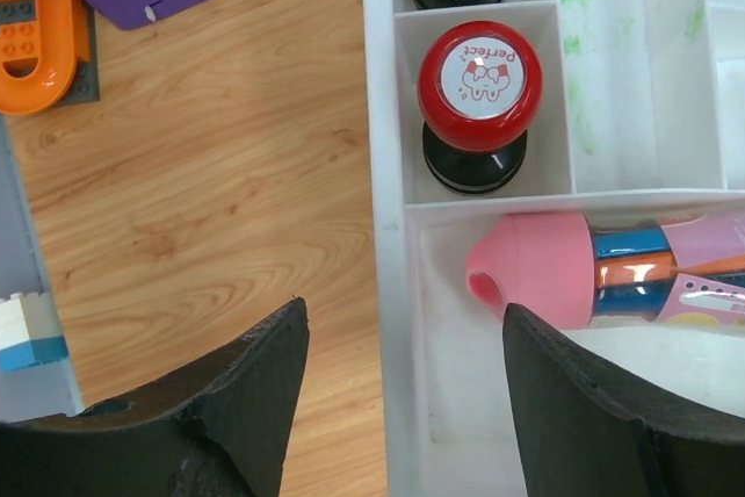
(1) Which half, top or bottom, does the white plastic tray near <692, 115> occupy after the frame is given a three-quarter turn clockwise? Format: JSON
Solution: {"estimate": "top"}
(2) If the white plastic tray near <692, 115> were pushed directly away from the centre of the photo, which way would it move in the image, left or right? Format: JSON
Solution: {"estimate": "right"}
